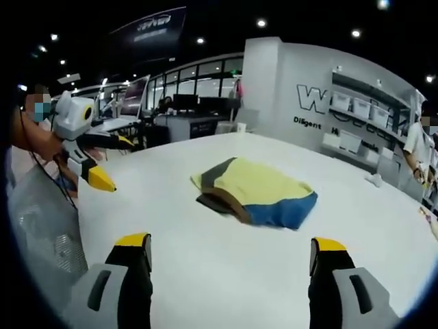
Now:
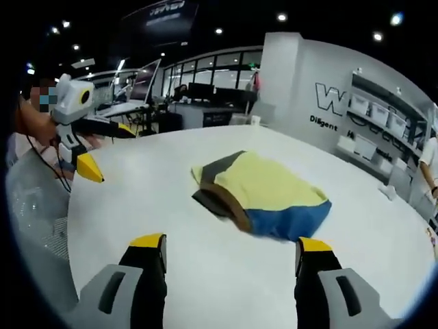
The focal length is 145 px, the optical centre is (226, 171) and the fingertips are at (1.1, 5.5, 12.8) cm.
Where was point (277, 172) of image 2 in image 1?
[267, 172]
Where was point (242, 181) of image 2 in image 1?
[238, 182]
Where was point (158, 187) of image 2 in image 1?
[163, 195]
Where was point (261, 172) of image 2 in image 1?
[253, 174]
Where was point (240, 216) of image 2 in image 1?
[240, 211]
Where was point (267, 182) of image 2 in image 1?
[259, 182]
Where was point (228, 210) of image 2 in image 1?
[230, 208]
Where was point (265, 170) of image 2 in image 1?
[256, 172]
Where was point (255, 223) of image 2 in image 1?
[253, 216]
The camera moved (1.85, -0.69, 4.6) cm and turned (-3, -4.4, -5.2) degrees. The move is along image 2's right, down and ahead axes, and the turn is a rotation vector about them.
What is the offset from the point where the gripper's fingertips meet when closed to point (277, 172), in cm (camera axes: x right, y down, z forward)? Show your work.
Same point in image 1: (267, 172)
Lens distortion: small
With the camera's turn undone = (267, 172) rotated by (3, 4.4, 5.2) degrees = (279, 169)
Shift in y = 169 - 172 = -3 px, too small to triangulate
Estimated depth ~ 32.4 cm
Right of the camera ~ 11.8 cm
Down from the camera ~ 0.2 cm
Offset = (right, down, depth) - fingertips = (11.8, 0.2, 32.4) - (1.1, 5.5, 12.8) = (10.7, -5.3, 19.6) cm
Between the fingers? no
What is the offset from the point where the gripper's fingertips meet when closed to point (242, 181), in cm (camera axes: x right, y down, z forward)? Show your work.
Same point in image 1: (238, 182)
Lens distortion: small
With the camera's turn undone = (238, 182) rotated by (3, 4.4, 5.2) degrees = (249, 176)
Shift in x = 249 - 242 = 7 px, too small to triangulate
Estimated depth ~ 27.8 cm
Right of the camera = (x - centre x) * depth / focal length = (242 - 226) * 27.8 / 145 = 3.1 cm
Down from the camera = (y - centre y) * depth / focal length = (181 - 171) * 27.8 / 145 = 1.9 cm
Offset = (right, down, depth) - fingertips = (3.1, 1.9, 27.8) - (1.1, 5.5, 12.8) = (2.0, -3.6, 15.0) cm
Between the fingers? no
